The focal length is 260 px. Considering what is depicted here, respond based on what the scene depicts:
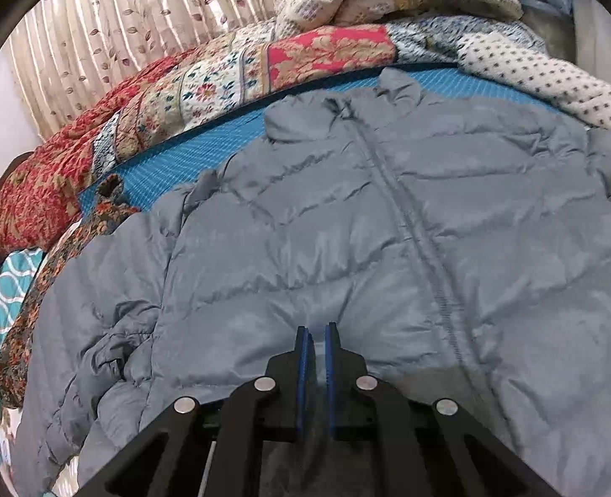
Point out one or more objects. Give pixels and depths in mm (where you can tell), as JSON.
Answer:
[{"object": "floral cloth", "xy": [42, 299]}, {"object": "blue bedsheet", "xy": [198, 151], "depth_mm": 373}, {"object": "patchwork quilt", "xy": [189, 88], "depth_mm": 405}, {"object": "grey puffer jacket", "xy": [358, 218], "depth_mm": 145}, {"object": "dotted white blanket", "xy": [547, 76]}]

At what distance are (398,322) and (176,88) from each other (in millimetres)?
562

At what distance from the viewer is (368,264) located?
0.413 ft

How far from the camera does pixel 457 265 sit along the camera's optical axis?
0.346 feet

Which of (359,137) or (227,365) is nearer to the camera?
(227,365)

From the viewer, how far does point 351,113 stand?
21.6 centimetres

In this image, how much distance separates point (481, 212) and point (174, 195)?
0.256m

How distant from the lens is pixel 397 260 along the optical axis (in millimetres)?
121

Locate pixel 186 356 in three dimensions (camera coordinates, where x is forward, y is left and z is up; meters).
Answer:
(0.126, 0.069, -0.060)

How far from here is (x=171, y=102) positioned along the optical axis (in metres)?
0.410

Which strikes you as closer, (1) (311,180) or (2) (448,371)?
(2) (448,371)

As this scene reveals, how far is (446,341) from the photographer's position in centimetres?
9.0

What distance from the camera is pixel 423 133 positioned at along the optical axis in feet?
0.572

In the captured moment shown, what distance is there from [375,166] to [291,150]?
0.253ft

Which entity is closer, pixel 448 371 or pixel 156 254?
pixel 448 371

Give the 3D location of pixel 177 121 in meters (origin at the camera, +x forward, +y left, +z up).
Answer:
(0.431, 0.259, 0.260)

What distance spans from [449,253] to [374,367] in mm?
65

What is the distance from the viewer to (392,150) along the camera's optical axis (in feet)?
0.564
